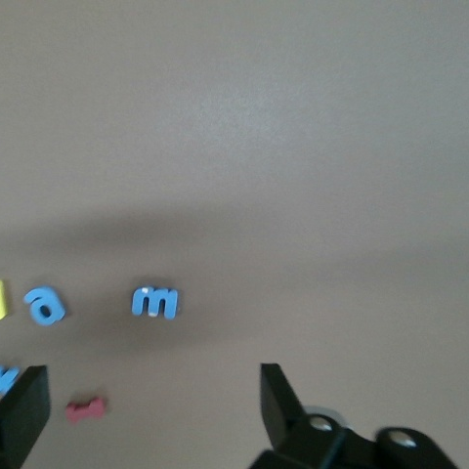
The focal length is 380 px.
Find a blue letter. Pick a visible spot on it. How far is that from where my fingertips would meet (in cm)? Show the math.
Where the fingertips would meet: pixel (154, 373), depth ≈ 16.4 cm
Blue letter: pixel (160, 295), depth ≈ 31.7 cm
Ahead = object depth − fingertip depth = 31.7 − 16.4 = 15.3 cm
Right of the fingertips ≈ -0.4 cm
Down from the fingertips ≈ -1.0 cm
Straight-line distance = √(ahead² + right² + down²) = √(15.3² + (-0.4)² + (-1.0)²) = 15.3 cm
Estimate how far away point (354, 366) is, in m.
0.331
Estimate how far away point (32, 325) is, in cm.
32.7
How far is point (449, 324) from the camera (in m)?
0.323
